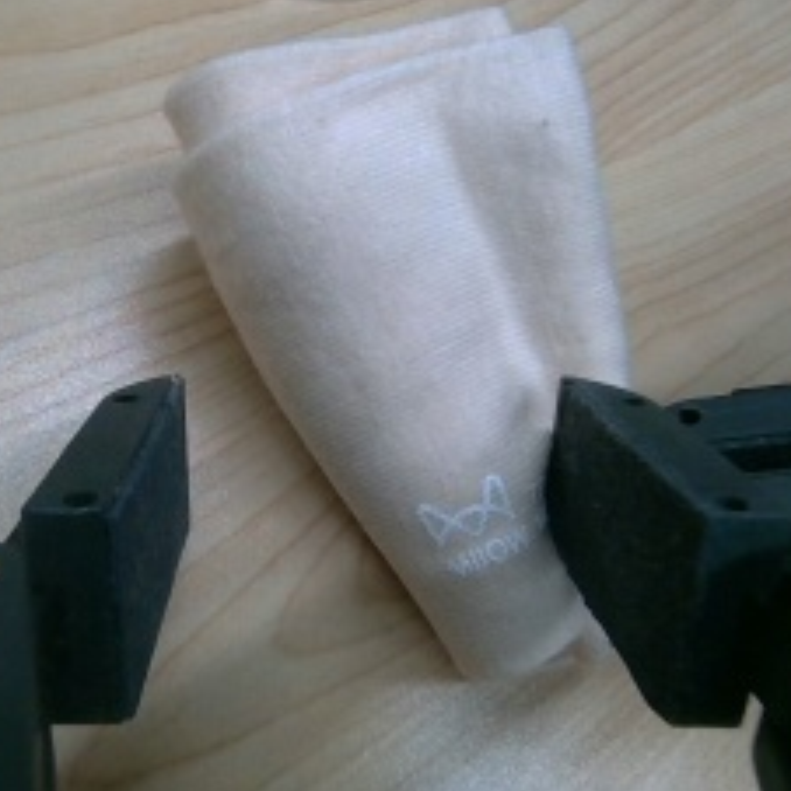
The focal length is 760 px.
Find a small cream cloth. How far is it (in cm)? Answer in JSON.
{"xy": [386, 190], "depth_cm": 9.3}
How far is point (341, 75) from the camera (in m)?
0.098
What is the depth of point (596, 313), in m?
0.098
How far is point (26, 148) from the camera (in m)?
0.129
